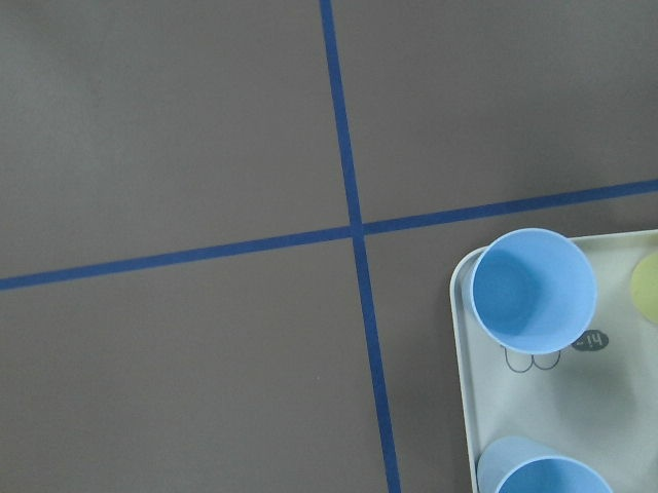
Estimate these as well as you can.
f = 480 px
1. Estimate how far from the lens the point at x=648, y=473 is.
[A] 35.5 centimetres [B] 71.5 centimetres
[A]
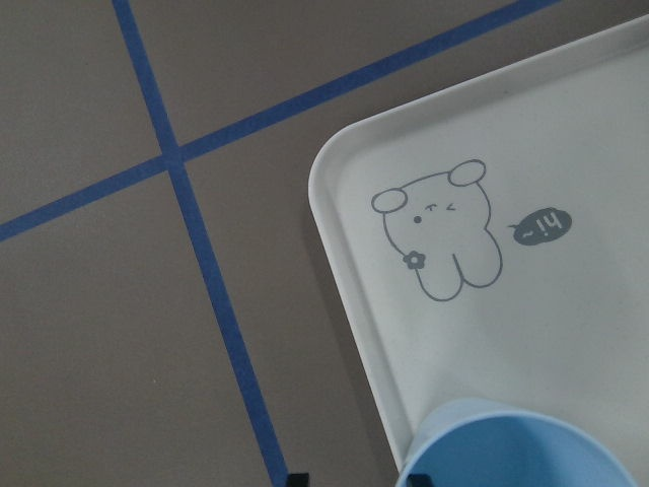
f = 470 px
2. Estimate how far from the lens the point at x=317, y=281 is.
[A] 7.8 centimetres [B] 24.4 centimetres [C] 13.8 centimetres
[B]
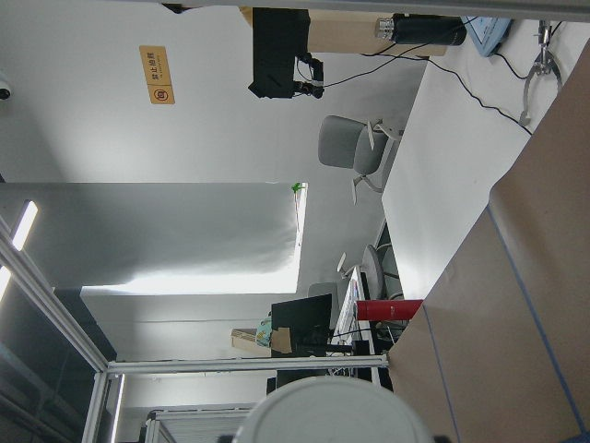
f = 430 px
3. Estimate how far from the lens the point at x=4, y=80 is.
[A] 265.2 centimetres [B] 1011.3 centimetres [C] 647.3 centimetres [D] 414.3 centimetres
[A]
